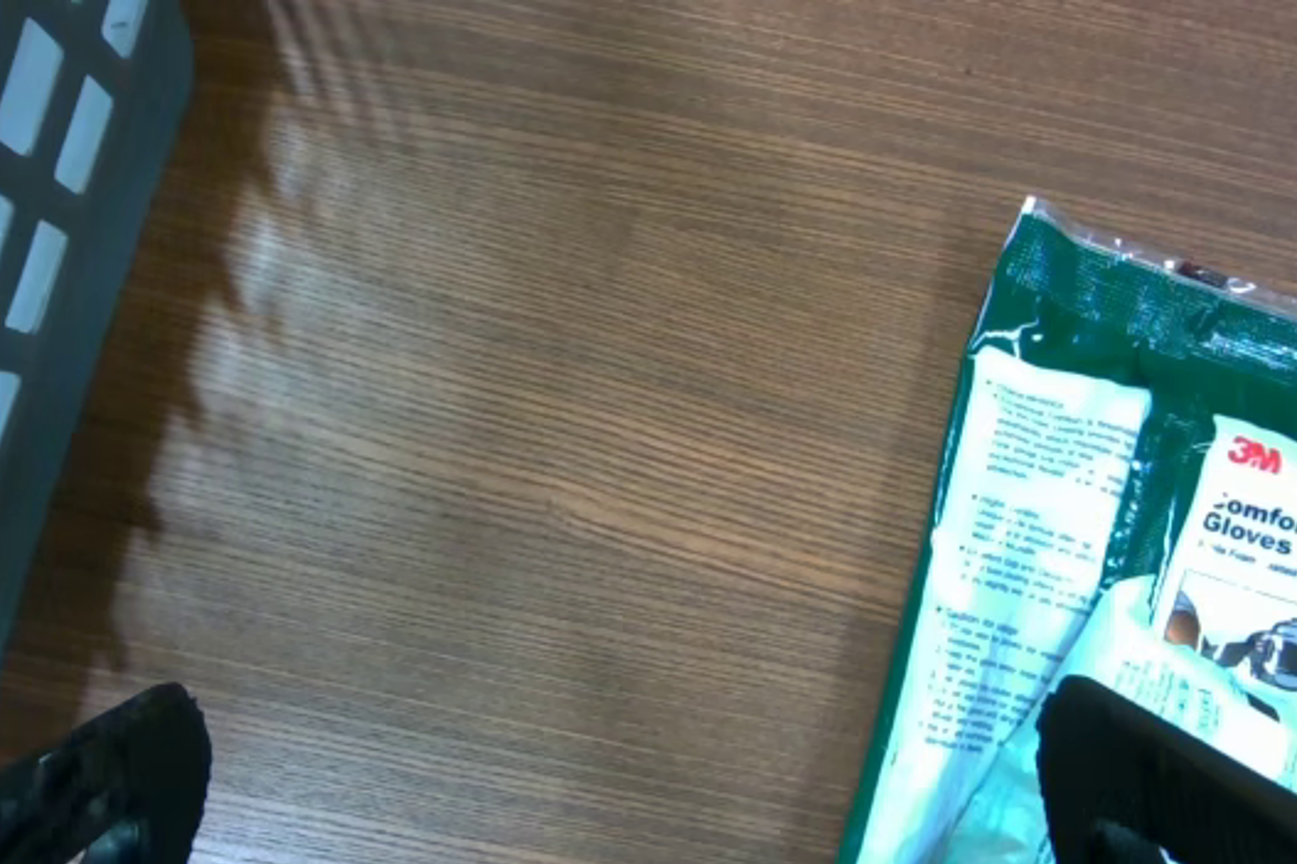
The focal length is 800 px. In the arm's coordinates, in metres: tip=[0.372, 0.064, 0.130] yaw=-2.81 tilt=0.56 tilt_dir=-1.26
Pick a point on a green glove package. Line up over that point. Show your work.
Green glove package: pixel (1172, 459)
Where the gripper would land: (614, 608)
Error right in the picture ~ 0.163 m
Error up in the picture ~ 0.046 m
Picture right, in the arm's axes = (cos(yaw), sin(yaw)) = (cos(-2.81), sin(-2.81)) = (-0.946, -0.326)
Picture up, in the arm's axes = (-sin(yaw), cos(yaw)) = (0.326, -0.946)
Move = error right * picture right + error up * picture up = 0.163 * (-0.946, -0.326) + 0.046 * (0.326, -0.946) = (-0.139, -0.097) m
Target = tip + move = (0.372, 0.064) + (-0.139, -0.097) = (0.233, -0.033) m
Length of the move = sqrt((-0.139)**2 + (-0.097)**2) = 0.169 m
Already lined up (within 0.02 m)? 0.169 >= 0.02, so no
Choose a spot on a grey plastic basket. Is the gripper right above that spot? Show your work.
Grey plastic basket: pixel (13, 97)
Where the gripper would land: (614, 608)
Error right in the picture ~ -0.129 m
Error up in the picture ~ 0.112 m
Picture right, in the arm's axes = (cos(yaw), sin(yaw)) = (cos(-2.81), sin(-2.81)) = (-0.946, -0.326)
Picture up, in the arm's axes = (-sin(yaw), cos(yaw)) = (0.326, -0.946)
Move = error right * picture right + error up * picture up = -0.129 * (-0.946, -0.326) + 0.112 * (0.326, -0.946) = (0.159, -0.064) m
Target = tip + move = (0.372, 0.064) + (0.159, -0.064) = (0.531, 0.000) m
Length of the move = sqrt(0.159**2 + (-0.064)**2) = 0.171 m
Lined up (within 0.02 m)? 0.171 >= 0.02, so no
